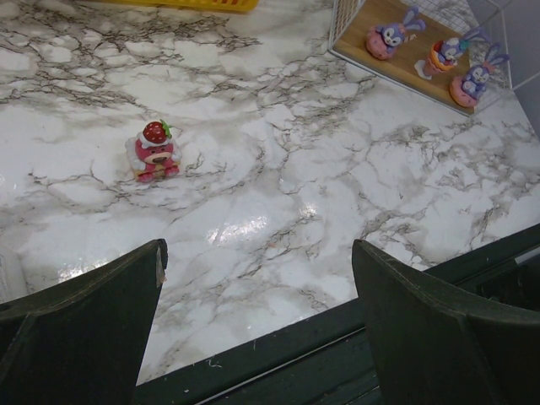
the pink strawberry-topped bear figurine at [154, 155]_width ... 48mm
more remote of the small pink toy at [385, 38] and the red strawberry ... The small pink toy
